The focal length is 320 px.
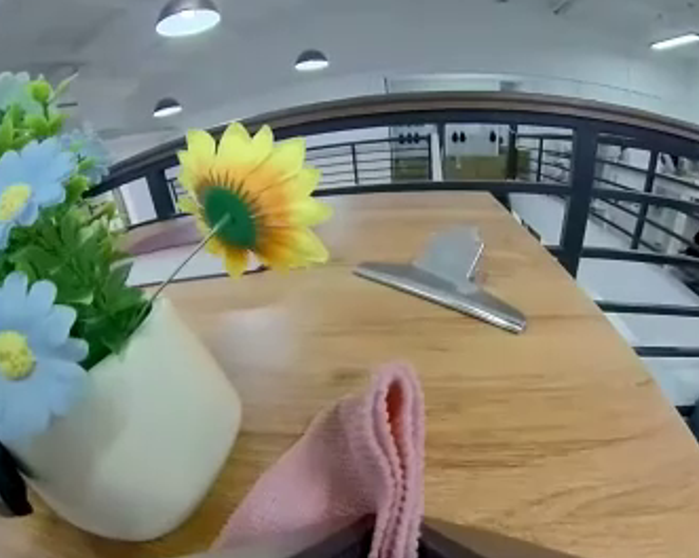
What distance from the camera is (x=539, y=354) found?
0.18m

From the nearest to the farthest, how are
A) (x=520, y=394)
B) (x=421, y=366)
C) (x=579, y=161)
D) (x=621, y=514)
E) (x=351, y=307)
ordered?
(x=621, y=514), (x=520, y=394), (x=421, y=366), (x=351, y=307), (x=579, y=161)

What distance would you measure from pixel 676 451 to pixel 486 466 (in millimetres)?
105

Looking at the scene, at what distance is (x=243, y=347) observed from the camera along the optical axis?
0.24m

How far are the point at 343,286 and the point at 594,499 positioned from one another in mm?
261

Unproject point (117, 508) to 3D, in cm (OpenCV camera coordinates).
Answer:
(-9.6, 8.2, 9.2)

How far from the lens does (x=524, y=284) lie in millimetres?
273

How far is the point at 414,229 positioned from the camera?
0.46 metres

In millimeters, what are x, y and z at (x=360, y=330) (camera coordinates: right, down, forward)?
(7, 38, 237)

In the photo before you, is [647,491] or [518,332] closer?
[647,491]

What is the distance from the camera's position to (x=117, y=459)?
93 mm

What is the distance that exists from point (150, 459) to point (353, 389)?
0.11 meters

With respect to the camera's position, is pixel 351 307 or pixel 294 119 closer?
pixel 351 307

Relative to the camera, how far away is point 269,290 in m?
0.33

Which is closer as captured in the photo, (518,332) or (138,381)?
(138,381)

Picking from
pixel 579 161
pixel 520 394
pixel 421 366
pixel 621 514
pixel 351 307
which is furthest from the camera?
pixel 579 161

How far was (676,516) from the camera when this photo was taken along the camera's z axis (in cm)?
6.7

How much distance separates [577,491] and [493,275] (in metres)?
0.23

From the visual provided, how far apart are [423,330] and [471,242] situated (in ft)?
0.32

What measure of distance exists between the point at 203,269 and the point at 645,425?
43.7 cm

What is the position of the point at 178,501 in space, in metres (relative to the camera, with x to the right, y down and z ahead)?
(-0.075, 0.086, 0.105)

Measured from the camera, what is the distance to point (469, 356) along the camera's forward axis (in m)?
0.19

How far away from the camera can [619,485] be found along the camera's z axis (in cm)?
9.0
